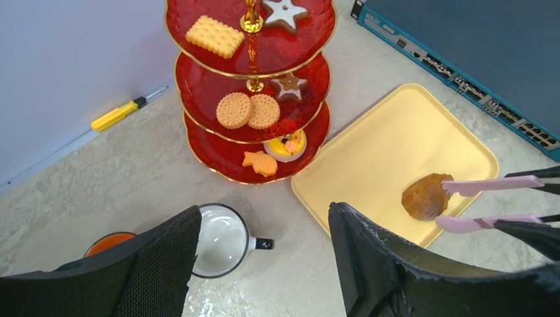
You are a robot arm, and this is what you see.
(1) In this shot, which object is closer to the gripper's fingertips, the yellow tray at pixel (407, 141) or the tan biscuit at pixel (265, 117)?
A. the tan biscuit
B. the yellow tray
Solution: A.
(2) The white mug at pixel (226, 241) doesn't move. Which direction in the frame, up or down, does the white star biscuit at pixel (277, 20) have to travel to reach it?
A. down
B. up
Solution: A.
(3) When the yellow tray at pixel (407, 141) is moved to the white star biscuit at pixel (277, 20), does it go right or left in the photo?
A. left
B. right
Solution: A.
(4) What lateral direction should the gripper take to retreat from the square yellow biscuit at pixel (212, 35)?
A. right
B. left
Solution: A.
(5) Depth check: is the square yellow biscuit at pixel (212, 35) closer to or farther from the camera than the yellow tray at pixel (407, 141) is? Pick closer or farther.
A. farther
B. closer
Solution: B.
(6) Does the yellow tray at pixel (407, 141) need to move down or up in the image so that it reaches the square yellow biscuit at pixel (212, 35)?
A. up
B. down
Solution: A.
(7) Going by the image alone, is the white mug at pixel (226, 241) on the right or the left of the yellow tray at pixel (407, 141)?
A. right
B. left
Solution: B.
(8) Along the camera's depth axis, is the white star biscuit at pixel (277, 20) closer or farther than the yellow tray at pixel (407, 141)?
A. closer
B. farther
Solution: A.
